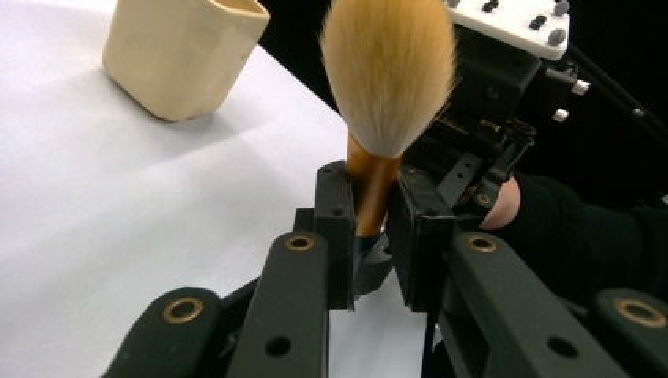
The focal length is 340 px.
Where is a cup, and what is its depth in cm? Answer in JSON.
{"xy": [185, 52], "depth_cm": 24.8}
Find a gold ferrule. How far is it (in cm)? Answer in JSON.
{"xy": [371, 180], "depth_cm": 9.2}
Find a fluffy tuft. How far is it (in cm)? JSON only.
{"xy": [389, 66], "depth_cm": 7.1}
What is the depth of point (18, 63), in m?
0.237
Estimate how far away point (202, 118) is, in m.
0.321
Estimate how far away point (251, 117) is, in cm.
37.6
